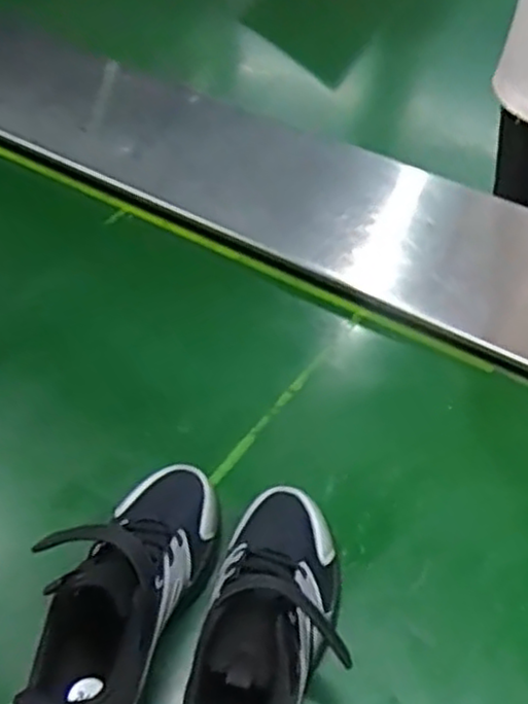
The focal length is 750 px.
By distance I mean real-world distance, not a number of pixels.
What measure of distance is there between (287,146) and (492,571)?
1.894ft

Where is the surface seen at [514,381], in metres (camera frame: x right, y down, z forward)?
(0.250, 0.029, 0.745)

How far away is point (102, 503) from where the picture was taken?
669 mm

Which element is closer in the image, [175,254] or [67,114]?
[175,254]

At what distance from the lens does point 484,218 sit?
0.849 meters

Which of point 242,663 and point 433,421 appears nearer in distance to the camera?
point 242,663

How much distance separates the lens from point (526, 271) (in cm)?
83.8

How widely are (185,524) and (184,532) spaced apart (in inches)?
0.65

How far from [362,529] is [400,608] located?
7.6 cm

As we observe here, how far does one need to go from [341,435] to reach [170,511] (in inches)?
7.56

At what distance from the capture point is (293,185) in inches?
38.06

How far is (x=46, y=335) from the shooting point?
30.17 inches

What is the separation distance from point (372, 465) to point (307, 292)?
219 mm

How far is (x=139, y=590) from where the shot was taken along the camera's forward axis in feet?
1.652

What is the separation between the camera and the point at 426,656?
571 millimetres

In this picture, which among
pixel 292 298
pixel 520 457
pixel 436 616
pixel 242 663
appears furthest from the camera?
pixel 292 298

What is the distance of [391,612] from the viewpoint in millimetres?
596

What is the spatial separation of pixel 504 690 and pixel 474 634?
4.4 centimetres

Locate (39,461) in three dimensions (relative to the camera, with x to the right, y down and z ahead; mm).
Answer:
(-210, 103, 700)

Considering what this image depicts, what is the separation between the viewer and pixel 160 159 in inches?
37.85

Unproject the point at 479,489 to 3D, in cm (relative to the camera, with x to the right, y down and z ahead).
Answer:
(19.2, 12.3, 66.5)

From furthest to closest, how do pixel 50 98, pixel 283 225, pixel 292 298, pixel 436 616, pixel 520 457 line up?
pixel 50 98 > pixel 283 225 > pixel 292 298 > pixel 520 457 > pixel 436 616

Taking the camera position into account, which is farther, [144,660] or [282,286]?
[282,286]
